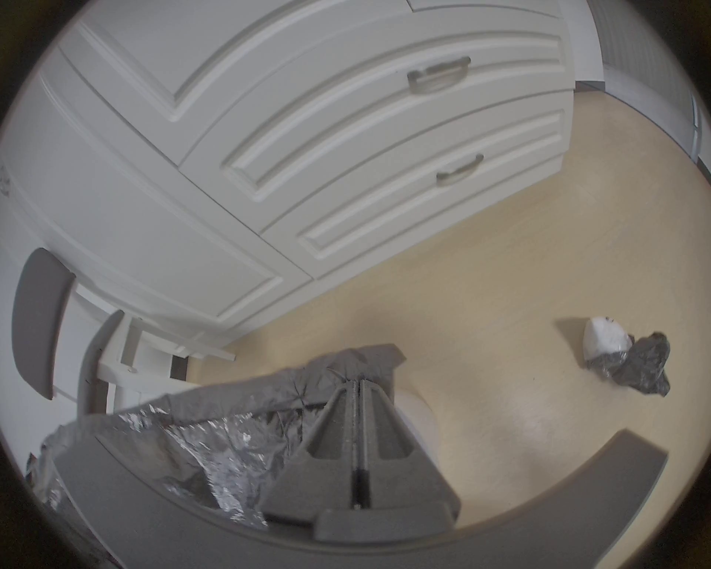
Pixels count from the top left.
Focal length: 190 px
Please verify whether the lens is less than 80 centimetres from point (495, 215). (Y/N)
Y
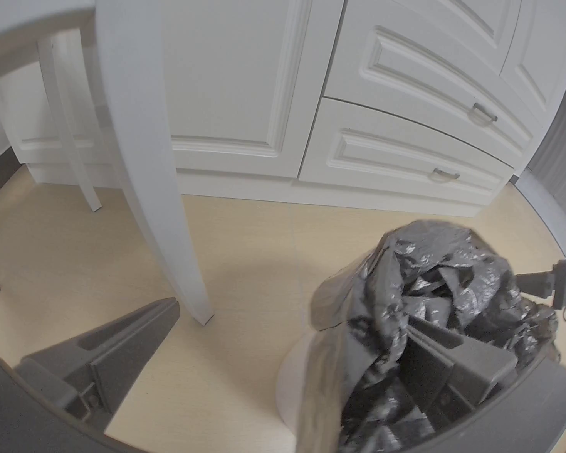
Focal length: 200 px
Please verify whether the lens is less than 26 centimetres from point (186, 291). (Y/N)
Y
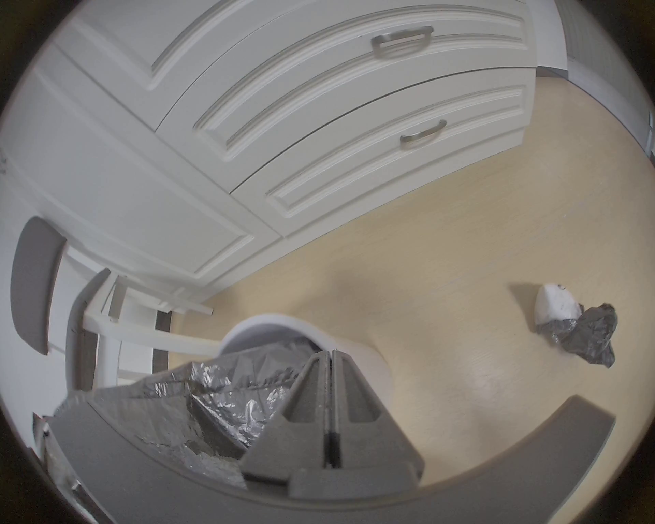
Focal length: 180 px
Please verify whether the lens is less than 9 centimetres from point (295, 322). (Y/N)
N
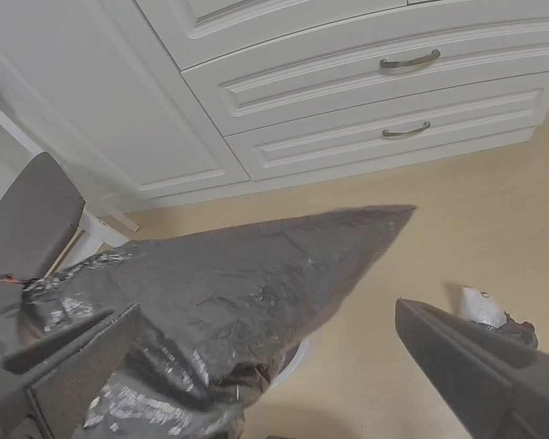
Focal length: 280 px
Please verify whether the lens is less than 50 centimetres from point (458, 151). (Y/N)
N
